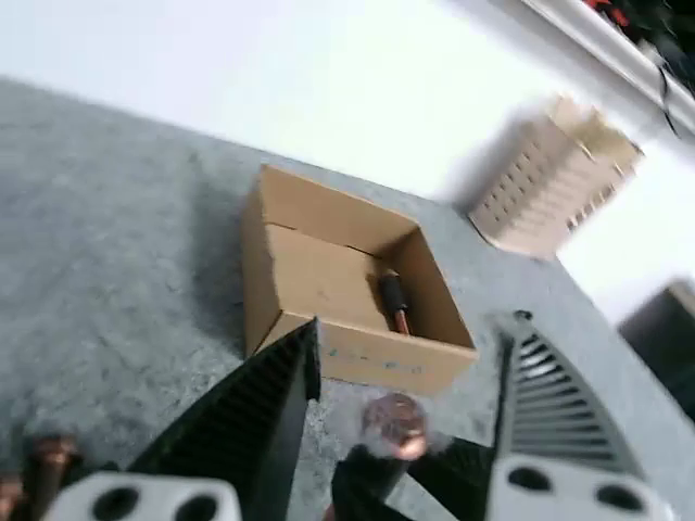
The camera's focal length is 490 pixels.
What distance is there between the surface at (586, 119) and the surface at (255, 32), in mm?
464 mm.
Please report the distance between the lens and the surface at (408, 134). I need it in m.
0.58 m.
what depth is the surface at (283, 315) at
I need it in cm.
27 cm.
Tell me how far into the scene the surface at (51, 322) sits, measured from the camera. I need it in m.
0.25 m.
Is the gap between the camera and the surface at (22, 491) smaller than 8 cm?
No.
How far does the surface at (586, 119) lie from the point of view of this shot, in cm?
66 cm.
